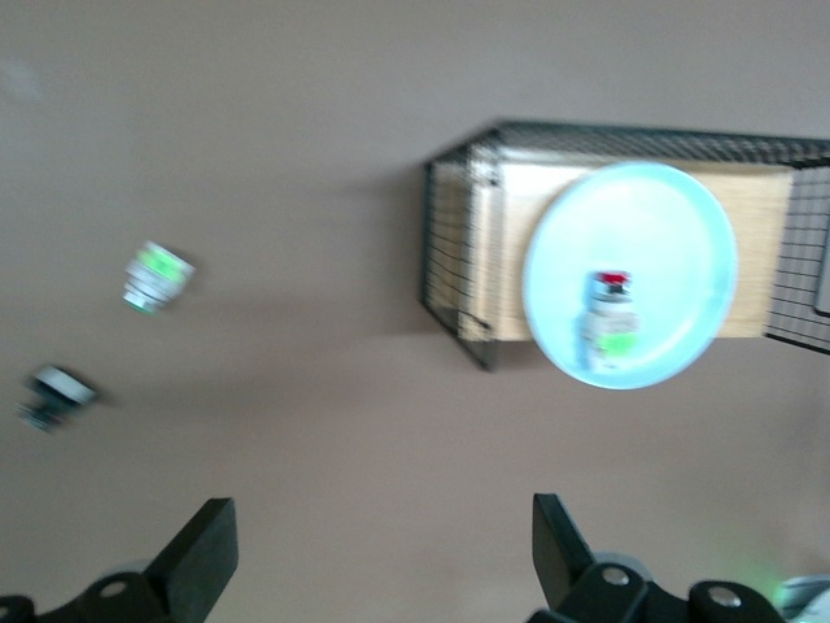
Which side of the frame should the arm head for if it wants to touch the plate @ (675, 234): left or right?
right

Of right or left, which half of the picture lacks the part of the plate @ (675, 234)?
left

